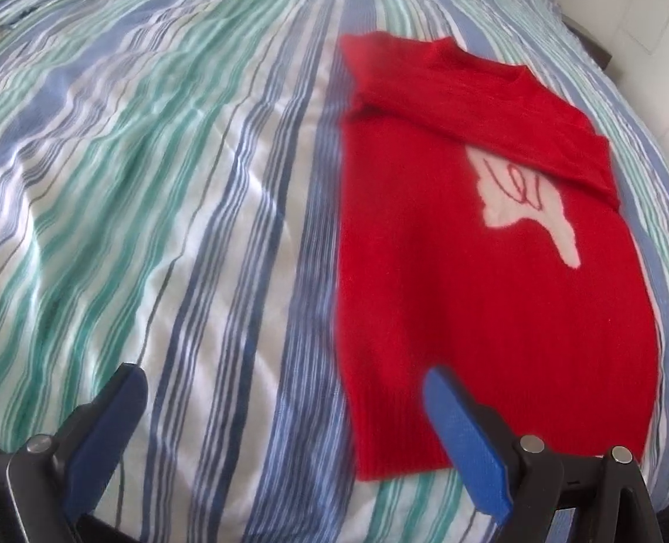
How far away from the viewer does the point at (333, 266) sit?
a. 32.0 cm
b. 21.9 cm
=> b
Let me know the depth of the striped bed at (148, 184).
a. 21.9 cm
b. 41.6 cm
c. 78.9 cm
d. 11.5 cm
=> a
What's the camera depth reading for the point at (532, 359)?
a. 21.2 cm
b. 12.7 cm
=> a
